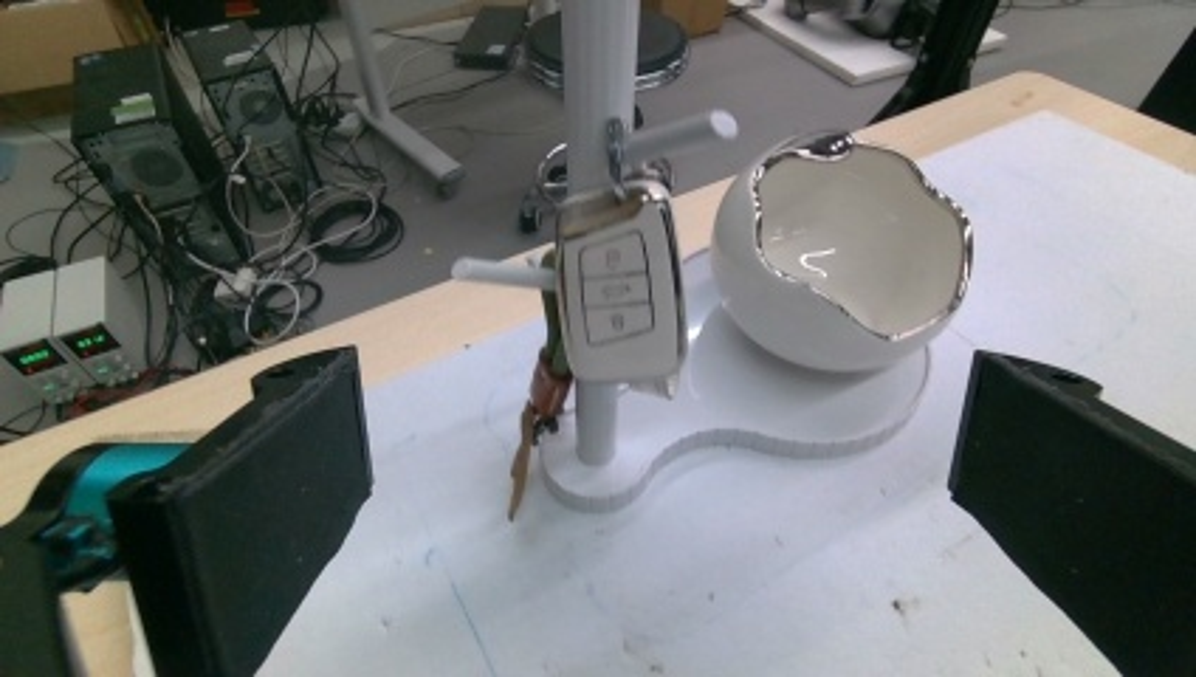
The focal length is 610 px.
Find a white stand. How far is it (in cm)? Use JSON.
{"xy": [599, 94], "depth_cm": 16.3}
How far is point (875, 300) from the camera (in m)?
0.363
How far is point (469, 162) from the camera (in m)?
1.690
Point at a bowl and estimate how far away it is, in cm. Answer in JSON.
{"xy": [844, 255], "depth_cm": 37.1}
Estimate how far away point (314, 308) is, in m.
1.308
